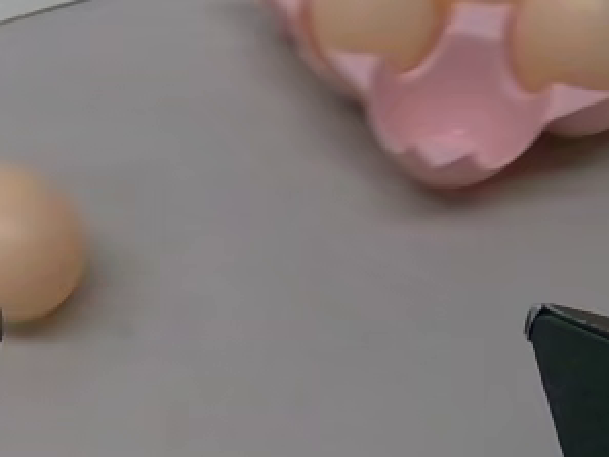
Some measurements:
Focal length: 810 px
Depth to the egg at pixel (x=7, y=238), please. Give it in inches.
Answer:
Around 7.4 inches.
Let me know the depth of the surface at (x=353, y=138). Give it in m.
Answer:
0.267 metres, roughly.
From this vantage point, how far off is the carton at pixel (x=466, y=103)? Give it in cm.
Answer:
Its depth is about 25.2 centimetres.
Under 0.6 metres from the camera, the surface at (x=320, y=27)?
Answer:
yes
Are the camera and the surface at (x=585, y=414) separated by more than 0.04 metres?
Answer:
yes
